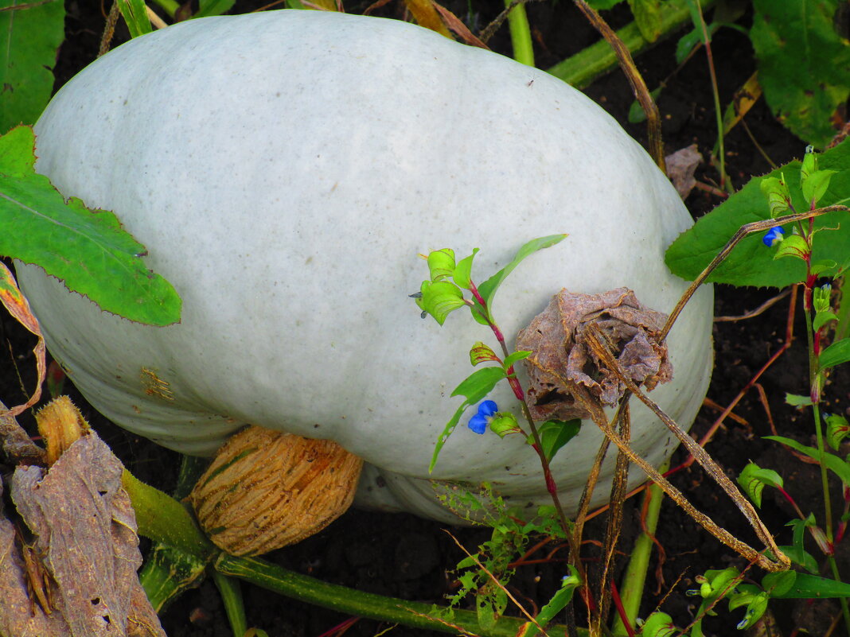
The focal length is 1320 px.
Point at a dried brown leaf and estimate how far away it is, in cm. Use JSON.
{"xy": [579, 359], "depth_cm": 63.6}
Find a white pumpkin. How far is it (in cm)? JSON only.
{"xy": [339, 239], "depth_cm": 63.7}
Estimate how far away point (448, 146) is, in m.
0.651
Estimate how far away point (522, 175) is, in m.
0.653
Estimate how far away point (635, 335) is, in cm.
63.8
